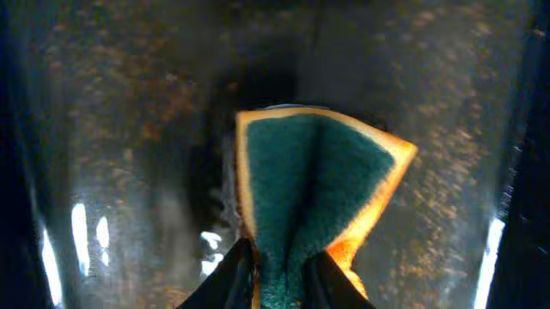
Question: Forward distance along the gripper's pointing direction, fingertips to the sponge at (321, 164)? In inches, please. Digits only.
Answer: 0.3

Question: Where do I need to move, side to side and up and down, to be pointing at the sponge at (321, 164)? In inches, please. Digits only. Count right and down as positive.
Answer: (0.6, -1.2)

